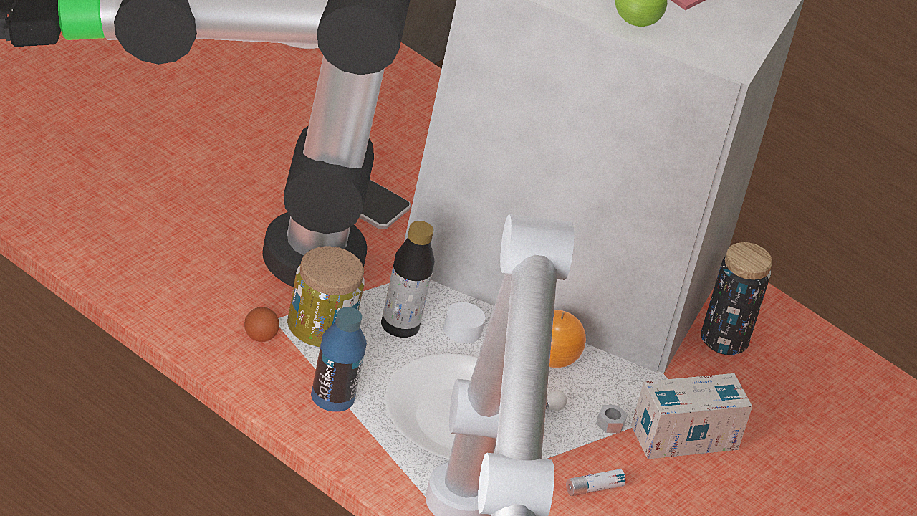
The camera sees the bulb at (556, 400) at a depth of 3.95 meters.
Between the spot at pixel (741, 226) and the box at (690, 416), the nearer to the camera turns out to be the box at (690, 416).
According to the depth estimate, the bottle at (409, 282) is 3.96 meters from the camera.
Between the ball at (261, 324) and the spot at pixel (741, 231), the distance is 2.04 meters.
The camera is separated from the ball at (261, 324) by 3.94 meters.
